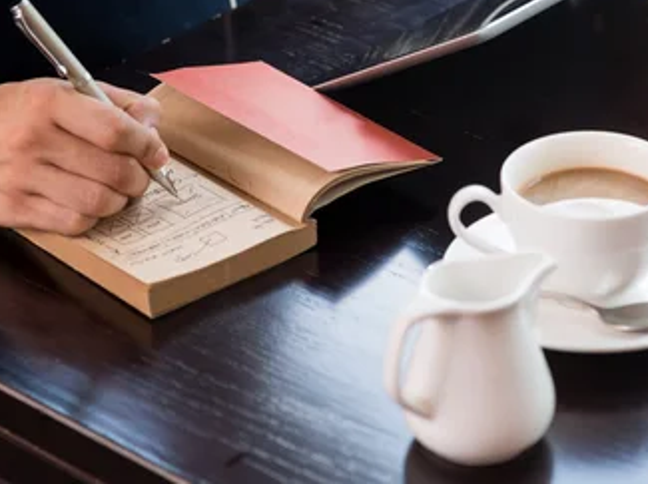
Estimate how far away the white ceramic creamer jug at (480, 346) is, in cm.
153.8
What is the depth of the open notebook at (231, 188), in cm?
176.5
